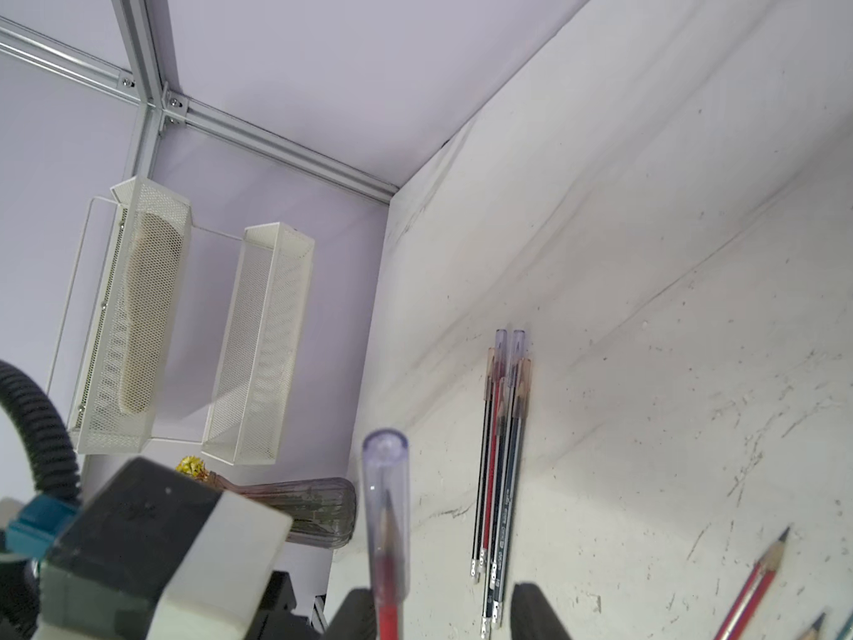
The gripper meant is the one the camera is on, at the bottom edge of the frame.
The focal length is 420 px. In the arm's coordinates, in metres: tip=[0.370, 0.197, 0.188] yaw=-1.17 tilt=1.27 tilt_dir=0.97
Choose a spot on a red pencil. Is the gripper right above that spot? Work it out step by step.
Red pencil: pixel (765, 568)
Spot straight below the gripper: (809, 608)
Gap right in the image ≈ -0.009 m
Gap up in the image ≈ 0.014 m
Image right, in the arm's axes = (cos(yaw), sin(yaw)) = (cos(-1.17), sin(-1.17)) = (0.390, -0.921)
Image up, in the arm's axes = (-sin(yaw), cos(yaw)) = (0.921, 0.390)
Move = gap right × image right + gap up × image up = -0.009 × (0.390, -0.921) + 0.014 × (0.921, 0.390) = (0.009, 0.014) m
New position = tip + move = (0.370, 0.197) + (0.009, 0.014) = (0.379, 0.211) m
Distance to move = √(0.009² + 0.014²) = 0.017 m
Lined up (within 0.02 m)? 0.017 < 0.02, so yes
